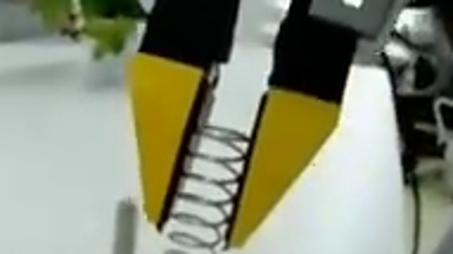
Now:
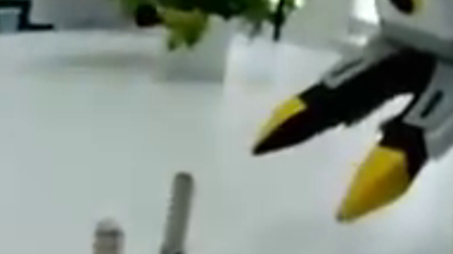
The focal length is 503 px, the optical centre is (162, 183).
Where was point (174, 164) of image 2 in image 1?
[111, 187]
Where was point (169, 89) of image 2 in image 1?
[98, 101]
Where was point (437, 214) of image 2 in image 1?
[380, 209]
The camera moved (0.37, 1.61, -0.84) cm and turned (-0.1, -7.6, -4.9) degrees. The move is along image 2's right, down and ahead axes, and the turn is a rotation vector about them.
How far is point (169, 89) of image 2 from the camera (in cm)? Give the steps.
In image 1: (98, 101)
Lens distortion: small
With the camera's turn undone = (98, 101) rotated by (0.1, 7.6, 4.9) degrees = (172, 98)
Shift in y = 98 - 89 = 9 px, too small to triangulate
Depth ≈ 87.3 cm
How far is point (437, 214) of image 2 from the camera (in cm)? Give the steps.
In image 1: (380, 209)
Lens distortion: too large to triangulate
Depth ≈ 46.7 cm
